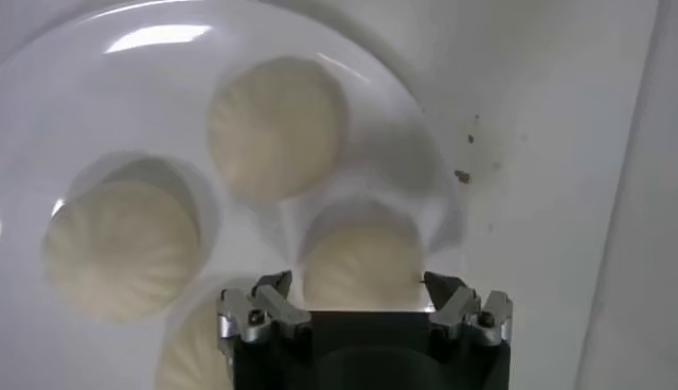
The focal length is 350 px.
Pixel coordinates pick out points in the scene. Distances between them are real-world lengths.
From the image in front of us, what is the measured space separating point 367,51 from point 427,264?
0.16 meters

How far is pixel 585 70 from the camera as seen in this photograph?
0.929 ft

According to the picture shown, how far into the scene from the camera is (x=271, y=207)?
0.23 metres

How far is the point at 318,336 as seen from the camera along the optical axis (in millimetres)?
145

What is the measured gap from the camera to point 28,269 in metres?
0.20

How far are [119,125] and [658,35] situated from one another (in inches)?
16.73

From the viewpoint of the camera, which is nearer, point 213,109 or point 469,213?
point 213,109

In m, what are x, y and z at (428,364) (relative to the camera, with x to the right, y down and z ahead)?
(0.031, 0.061, 0.127)

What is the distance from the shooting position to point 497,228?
27.8 cm

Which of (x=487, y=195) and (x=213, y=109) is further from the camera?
(x=487, y=195)

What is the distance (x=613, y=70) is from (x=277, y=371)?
1.132 ft

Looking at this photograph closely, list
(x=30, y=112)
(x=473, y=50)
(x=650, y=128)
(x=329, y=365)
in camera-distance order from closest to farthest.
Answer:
(x=329, y=365), (x=30, y=112), (x=473, y=50), (x=650, y=128)

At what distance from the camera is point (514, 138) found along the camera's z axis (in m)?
0.27

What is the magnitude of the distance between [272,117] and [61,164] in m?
0.13

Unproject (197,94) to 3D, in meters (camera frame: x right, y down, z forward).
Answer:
(-0.091, -0.063, 0.216)

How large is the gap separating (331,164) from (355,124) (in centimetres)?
3.2

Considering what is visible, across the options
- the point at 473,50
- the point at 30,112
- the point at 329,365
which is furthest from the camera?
the point at 473,50

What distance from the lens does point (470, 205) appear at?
271 mm

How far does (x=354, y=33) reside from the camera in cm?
24.0

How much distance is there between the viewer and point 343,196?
0.24 meters

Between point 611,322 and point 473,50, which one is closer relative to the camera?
point 473,50

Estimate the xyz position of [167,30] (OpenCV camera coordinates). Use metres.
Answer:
(-0.102, -0.097, 0.201)

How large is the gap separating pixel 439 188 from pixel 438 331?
0.417 ft
